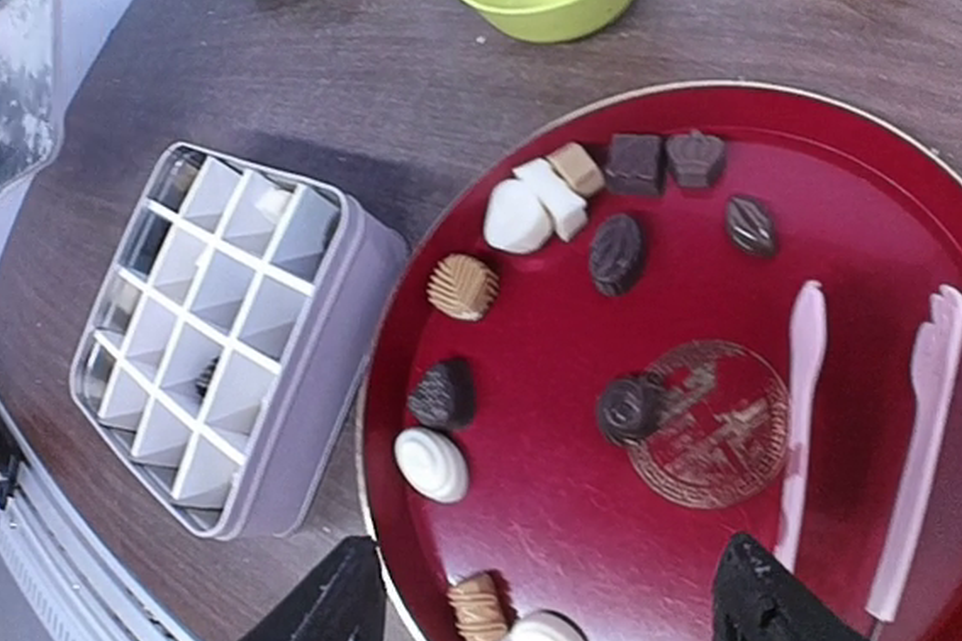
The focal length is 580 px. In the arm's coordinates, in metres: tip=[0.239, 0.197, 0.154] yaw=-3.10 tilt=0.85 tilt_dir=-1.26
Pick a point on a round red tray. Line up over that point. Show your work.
Round red tray: at (586, 538)
Spot straight below the gripper: (644, 520)
Offset right in the picture ≈ -0.025 m
Offset up in the picture ≈ -0.007 m
Picture right, in the arm's axes = (cos(yaw), sin(yaw)) = (cos(-3.10), sin(-3.10)) = (-0.999, -0.042)
Picture up, in the arm's axes = (-sin(yaw), cos(yaw)) = (0.042, -0.999)
Move = offset right × picture right + offset up × picture up = -0.025 × (-0.999, -0.042) + (-0.007) × (0.042, -0.999) = (0.025, 0.008) m
Goal = tip + move = (0.239, 0.197) + (0.025, 0.008) = (0.264, 0.205) m
Distance to move = √(0.025² + 0.008²) = 0.026 m
Lined up before the move (within 0.02 m)? 0.026 ≥ 0.02, so no
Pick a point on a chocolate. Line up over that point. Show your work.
Chocolate: at (620, 253)
Spot straight below the gripper: (644, 520)
Offset right in the picture ≈ -0.002 m
Offset up in the picture ≈ 0.111 m
Picture right, in the arm's axes = (cos(yaw), sin(yaw)) = (cos(-3.10), sin(-3.10)) = (-0.999, -0.042)
Picture up, in the arm's axes = (-sin(yaw), cos(yaw)) = (0.042, -0.999)
Move = offset right × picture right + offset up × picture up = -0.002 × (-0.999, -0.042) + 0.111 × (0.042, -0.999) = (0.007, -0.111) m
Goal = tip + move = (0.239, 0.197) + (0.007, -0.111) = (0.246, 0.086) m
Distance to move = √(0.007² + (-0.111)²) = 0.111 m
Lined up before the move (within 0.02 m)? 0.111 ≥ 0.02, so no
